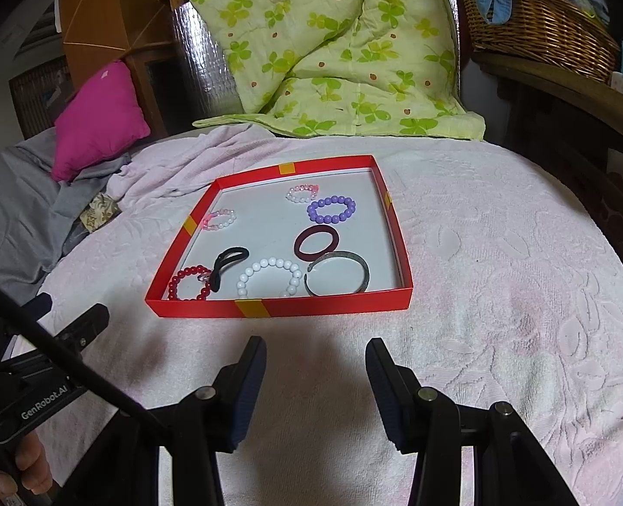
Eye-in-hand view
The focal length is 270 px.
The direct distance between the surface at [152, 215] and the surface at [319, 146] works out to 380 mm.
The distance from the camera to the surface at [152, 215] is 466 mm.
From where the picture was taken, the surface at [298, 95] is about 716 mm away.
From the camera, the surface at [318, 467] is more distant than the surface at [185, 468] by 96 mm.
